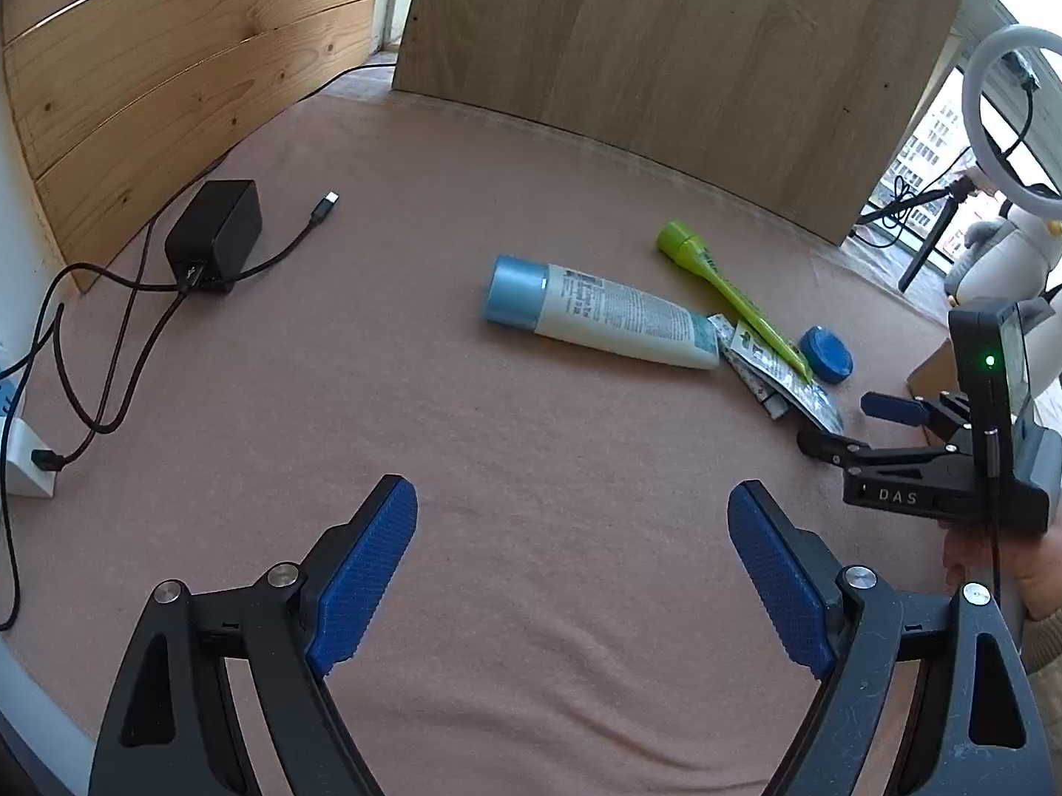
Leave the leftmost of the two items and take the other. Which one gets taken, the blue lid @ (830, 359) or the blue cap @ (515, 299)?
the blue lid

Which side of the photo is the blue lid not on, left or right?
left

